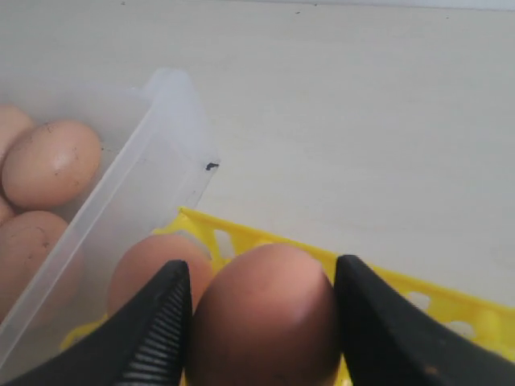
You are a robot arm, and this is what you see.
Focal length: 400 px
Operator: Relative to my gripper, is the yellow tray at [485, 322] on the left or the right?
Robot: right
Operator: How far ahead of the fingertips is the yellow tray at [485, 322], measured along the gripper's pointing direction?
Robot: 0.9 inches
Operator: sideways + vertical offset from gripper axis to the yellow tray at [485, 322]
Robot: 3.4 inches right, then 1.3 inches down
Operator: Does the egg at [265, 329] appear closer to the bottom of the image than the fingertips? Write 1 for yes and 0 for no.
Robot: 1
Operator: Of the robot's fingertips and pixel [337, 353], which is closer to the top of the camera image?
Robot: the robot's fingertips
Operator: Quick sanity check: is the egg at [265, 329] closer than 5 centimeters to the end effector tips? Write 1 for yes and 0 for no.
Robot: 1
